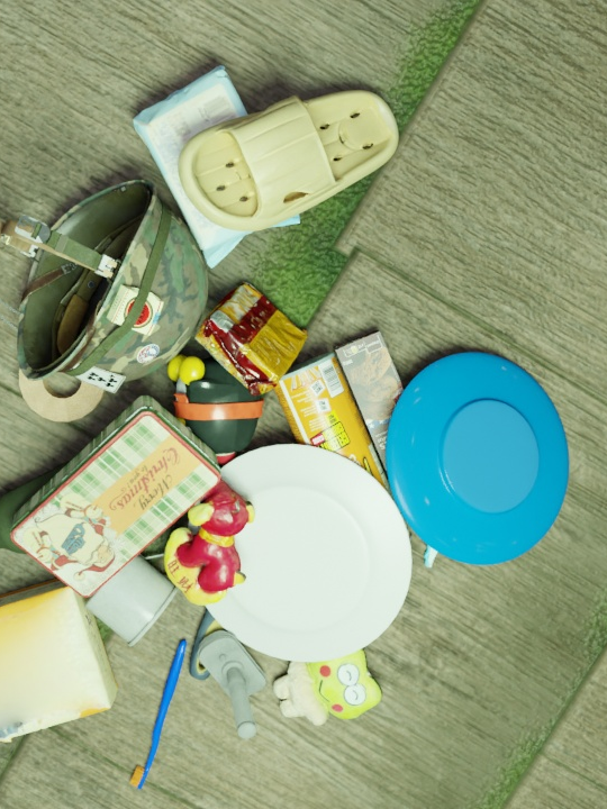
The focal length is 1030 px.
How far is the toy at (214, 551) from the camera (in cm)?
106.7
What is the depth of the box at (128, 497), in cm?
104.6
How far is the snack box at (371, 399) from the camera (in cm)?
111.3
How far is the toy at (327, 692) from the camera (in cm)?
114.3
